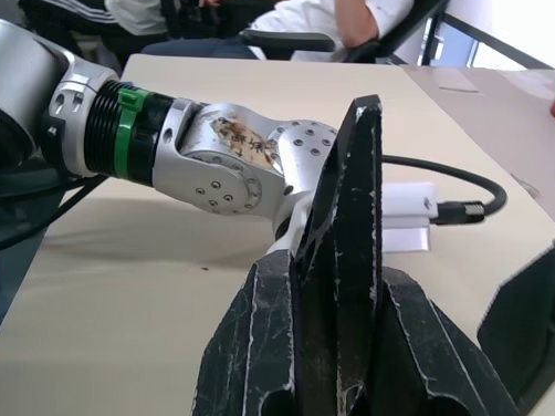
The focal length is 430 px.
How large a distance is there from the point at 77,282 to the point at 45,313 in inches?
1.05

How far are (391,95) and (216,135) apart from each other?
387mm

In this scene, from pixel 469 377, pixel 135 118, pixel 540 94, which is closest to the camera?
pixel 469 377

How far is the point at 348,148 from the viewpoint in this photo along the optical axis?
0.236 ft

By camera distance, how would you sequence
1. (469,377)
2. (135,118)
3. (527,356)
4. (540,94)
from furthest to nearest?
(540,94) → (135,118) → (527,356) → (469,377)

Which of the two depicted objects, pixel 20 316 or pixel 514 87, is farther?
pixel 514 87

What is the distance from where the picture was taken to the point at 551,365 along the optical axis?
11.2cm

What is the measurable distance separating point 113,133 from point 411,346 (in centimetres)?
21.6

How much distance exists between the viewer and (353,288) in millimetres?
71

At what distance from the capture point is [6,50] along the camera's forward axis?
0.231 meters

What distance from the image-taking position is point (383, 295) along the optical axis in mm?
75

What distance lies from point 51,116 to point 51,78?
0.89 inches

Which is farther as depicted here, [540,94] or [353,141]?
[540,94]

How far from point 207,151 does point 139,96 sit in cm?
4.8

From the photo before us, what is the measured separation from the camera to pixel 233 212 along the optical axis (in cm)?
25.9

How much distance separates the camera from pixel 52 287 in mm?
271

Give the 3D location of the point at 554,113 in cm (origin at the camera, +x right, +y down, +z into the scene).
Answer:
(35.3, -12.1, 53.6)

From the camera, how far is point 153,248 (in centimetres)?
30.3

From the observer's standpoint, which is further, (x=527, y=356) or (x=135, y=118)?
(x=135, y=118)

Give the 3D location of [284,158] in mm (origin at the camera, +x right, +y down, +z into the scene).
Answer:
(4, -27, 242)

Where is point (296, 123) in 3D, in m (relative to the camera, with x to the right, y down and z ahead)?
(0.012, -0.049, 0.255)

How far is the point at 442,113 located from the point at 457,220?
1.247 ft

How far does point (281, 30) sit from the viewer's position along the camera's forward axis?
1297 millimetres
